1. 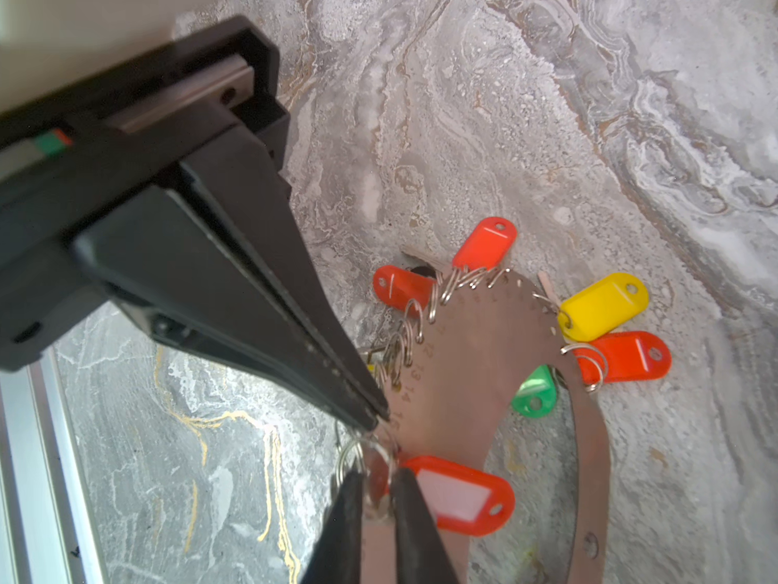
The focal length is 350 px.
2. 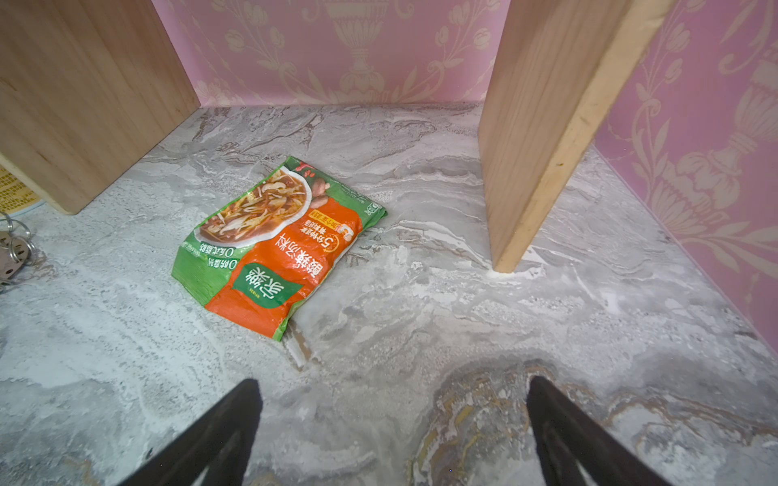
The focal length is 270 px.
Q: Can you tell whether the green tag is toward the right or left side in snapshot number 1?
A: right
